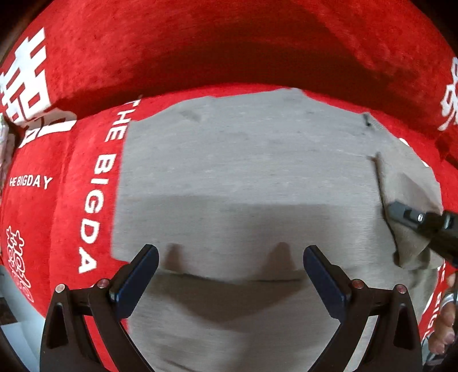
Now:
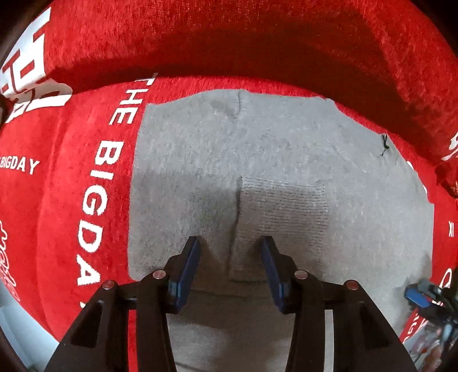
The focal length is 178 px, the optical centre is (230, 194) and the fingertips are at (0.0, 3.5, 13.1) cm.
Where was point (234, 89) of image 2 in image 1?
[202, 96]
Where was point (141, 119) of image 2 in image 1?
[127, 134]
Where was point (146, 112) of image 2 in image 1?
[131, 128]
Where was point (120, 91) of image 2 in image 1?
[113, 114]
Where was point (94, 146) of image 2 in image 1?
[94, 160]
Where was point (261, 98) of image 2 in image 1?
[224, 100]
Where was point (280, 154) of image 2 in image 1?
[238, 145]
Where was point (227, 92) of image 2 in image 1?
[194, 101]
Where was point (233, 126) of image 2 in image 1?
[197, 128]
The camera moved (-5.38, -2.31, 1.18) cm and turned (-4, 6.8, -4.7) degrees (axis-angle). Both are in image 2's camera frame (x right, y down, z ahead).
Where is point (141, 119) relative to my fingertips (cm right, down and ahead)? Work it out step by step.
Same point in image 1: (127, 134)
Lens distortion: too large to triangulate
Depth ≈ 16.4 cm
Right of the camera ≈ -9.7 cm
Down from the camera ≈ -8.2 cm
From the fingertips = (right, down, depth) - fingertips = (-9.7, -8.2, 16.4) - (0.0, 3.5, 13.1) = (-9.7, -11.7, 3.3) cm
Would the fingertips close on that exact spot? no
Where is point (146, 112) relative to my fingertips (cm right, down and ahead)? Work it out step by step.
Same point in image 1: (131, 128)
Lens distortion: too large to triangulate
Depth ≈ 15.8 cm
Right of the camera ≈ -8.9 cm
Down from the camera ≈ -8.8 cm
From the fingertips = (right, down, depth) - fingertips = (-8.9, -8.8, 15.8) - (0.0, 3.5, 13.1) = (-8.9, -12.3, 2.7) cm
Would the fingertips close on that exact spot? no
